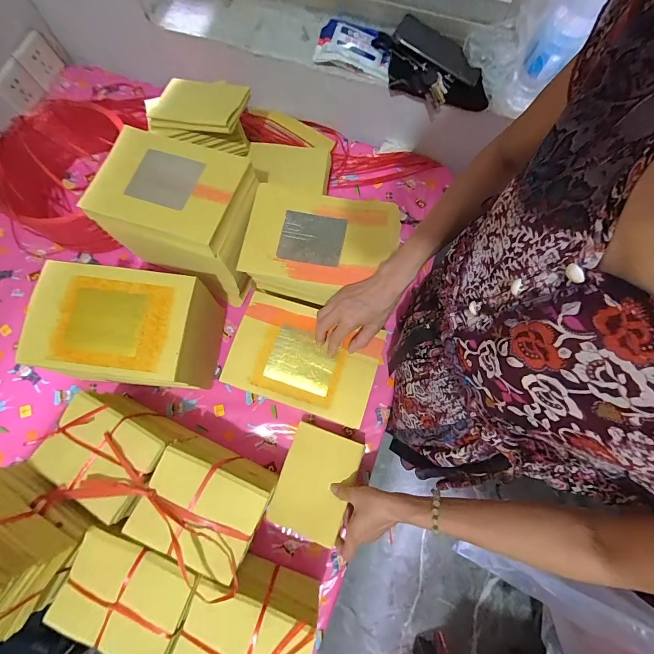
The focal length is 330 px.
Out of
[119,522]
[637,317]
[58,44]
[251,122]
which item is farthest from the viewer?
[58,44]

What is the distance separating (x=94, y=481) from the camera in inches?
18.01

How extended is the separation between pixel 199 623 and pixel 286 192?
63.9 centimetres

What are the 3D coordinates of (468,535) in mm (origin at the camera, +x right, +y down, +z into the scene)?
(164, 240, 378)

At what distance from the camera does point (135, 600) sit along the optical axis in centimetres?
42.0

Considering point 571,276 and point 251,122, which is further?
point 251,122

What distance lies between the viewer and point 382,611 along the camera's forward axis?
1.155m

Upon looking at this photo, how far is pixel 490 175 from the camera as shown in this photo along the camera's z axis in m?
0.397

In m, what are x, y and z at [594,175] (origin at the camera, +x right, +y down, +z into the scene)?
(0.161, -0.091, 0.198)

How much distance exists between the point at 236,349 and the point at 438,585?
122.0 cm

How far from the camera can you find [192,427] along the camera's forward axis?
1.990ft

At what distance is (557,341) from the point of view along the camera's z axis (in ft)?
0.688

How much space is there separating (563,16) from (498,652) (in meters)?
1.644

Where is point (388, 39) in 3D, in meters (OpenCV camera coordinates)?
(0.113, -0.523, 0.597)

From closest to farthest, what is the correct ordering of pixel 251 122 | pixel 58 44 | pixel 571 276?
pixel 571 276
pixel 251 122
pixel 58 44

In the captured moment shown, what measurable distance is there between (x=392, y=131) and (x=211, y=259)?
513 mm

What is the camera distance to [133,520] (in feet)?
1.456

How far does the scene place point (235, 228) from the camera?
52.6 centimetres

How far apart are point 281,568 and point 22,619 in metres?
0.333

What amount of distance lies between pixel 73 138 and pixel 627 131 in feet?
3.069

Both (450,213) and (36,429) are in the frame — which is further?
(36,429)

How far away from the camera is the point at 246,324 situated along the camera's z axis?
1.777ft

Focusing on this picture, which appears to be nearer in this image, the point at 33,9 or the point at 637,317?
the point at 637,317
